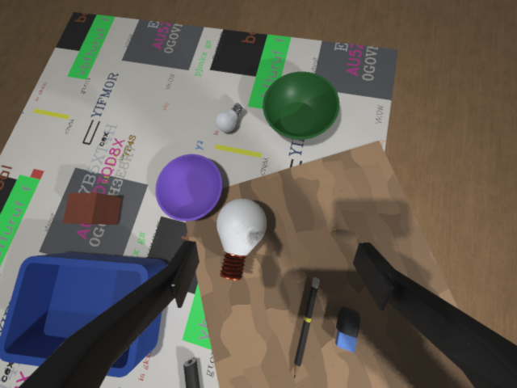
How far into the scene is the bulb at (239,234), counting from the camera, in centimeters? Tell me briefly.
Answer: Somewhere near 18.9 centimeters.
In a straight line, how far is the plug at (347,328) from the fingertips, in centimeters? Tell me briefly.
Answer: 16.4 centimeters away.
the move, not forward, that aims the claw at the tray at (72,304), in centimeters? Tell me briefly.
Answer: Approximately 25.0 centimeters left and 15.2 centimeters down.
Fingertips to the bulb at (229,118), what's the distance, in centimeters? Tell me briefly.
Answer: roughly 20.0 centimeters
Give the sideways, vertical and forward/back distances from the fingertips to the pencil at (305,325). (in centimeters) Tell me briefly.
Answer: Head 4.2 centimeters right, 14.5 centimeters down and 4.1 centimeters forward.
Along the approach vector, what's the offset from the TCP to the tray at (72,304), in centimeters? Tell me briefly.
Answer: Approximately 6.7 centimeters.
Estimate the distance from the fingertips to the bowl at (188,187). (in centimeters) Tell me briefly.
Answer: The fingertips are 18.5 centimeters from the bowl at (188,187).
